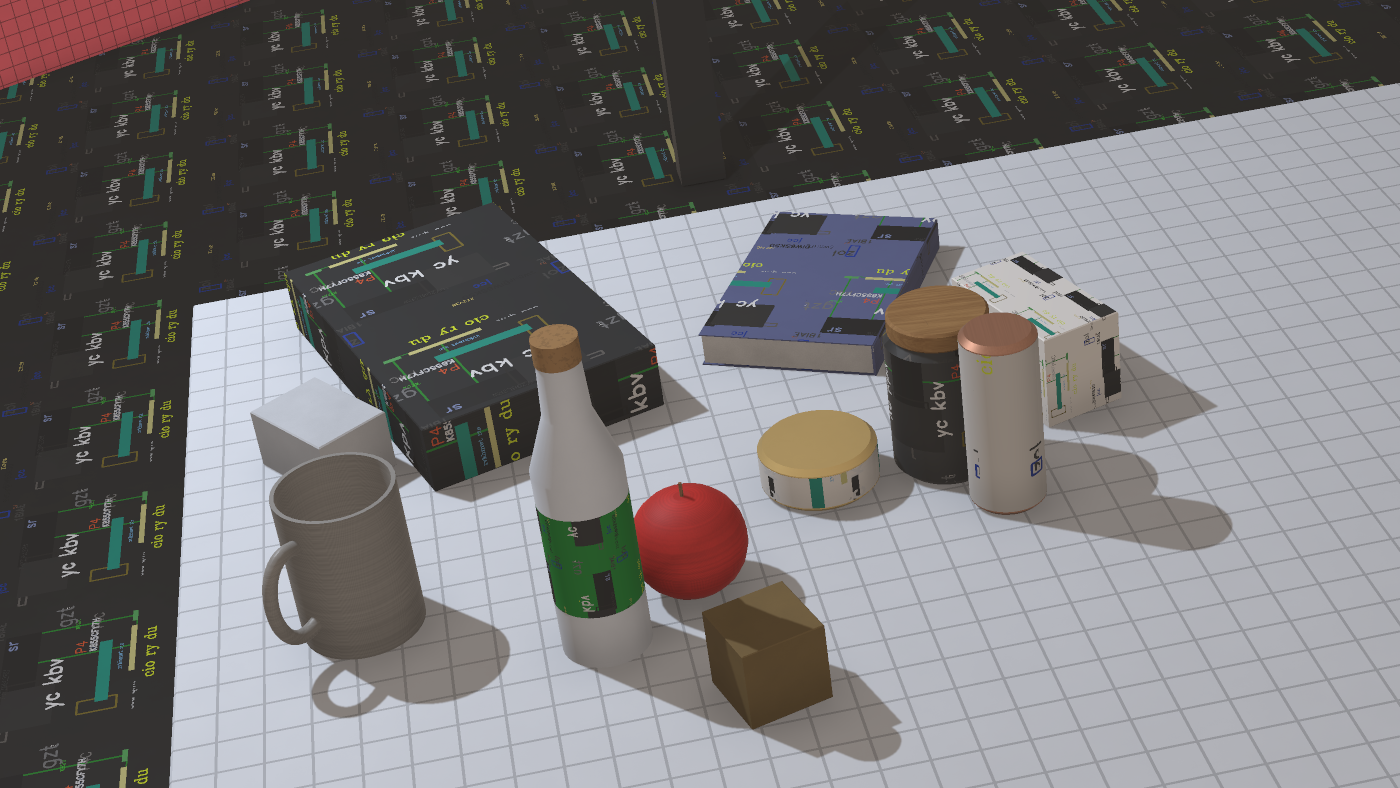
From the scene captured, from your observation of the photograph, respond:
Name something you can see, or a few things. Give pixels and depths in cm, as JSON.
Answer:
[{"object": "can", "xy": [818, 460], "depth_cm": 165.8}]

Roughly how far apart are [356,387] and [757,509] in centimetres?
37.1

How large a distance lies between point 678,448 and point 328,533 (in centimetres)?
32.1

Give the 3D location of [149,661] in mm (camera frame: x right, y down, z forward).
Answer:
(-684, 332, 2970)

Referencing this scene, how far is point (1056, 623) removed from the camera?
1526mm

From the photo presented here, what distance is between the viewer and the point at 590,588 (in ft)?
4.963

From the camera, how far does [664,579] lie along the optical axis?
1.564 metres

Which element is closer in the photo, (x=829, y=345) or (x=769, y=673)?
(x=769, y=673)

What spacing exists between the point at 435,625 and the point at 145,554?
1669 mm

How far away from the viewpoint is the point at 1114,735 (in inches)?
56.19

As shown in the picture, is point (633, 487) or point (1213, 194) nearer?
point (633, 487)

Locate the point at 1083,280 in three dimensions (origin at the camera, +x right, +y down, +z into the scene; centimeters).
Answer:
(30.4, -9.0, 189.7)

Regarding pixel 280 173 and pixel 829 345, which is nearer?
pixel 829 345

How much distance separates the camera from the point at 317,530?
1.533 metres

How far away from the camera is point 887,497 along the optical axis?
1671mm

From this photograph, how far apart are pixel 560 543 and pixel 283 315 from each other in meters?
0.600

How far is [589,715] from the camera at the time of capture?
150.5 cm

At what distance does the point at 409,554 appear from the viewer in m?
1.587
